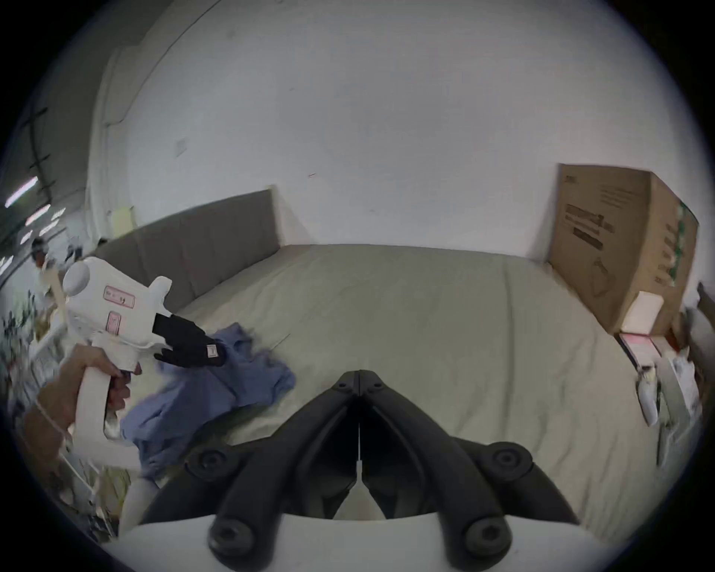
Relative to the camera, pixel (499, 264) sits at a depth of 75.7 cm.
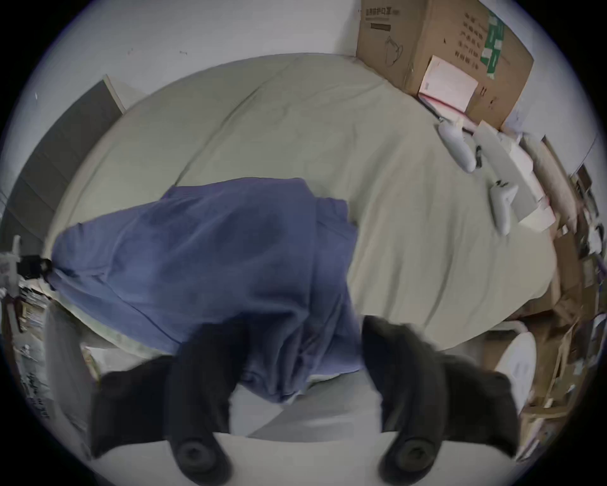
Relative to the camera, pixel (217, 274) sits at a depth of 18.1 cm.
